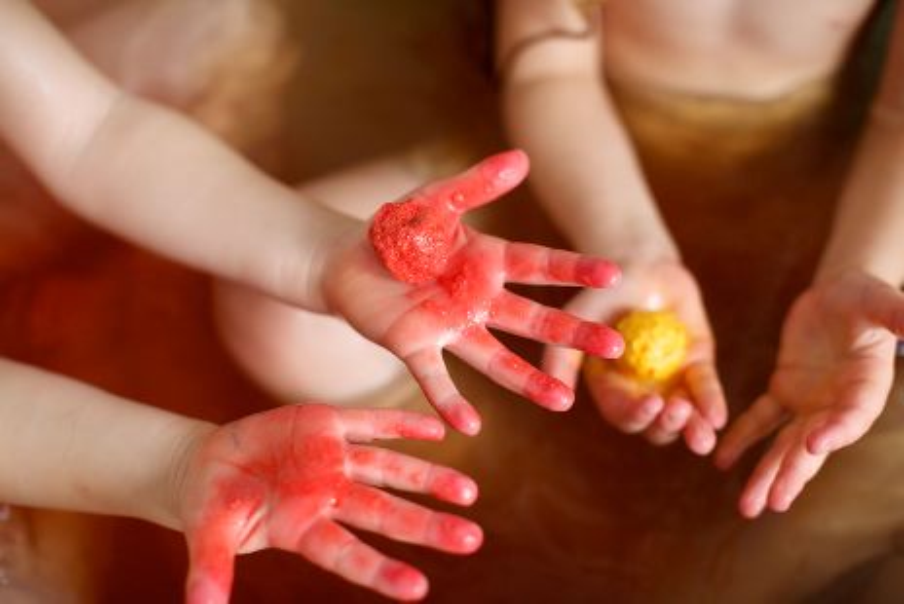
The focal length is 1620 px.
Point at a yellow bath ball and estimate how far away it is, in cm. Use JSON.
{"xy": [651, 343], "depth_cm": 69.6}
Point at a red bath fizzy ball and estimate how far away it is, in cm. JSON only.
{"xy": [414, 240], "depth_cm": 63.7}
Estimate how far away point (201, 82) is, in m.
0.86
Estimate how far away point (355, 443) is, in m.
0.62
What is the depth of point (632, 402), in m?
0.71
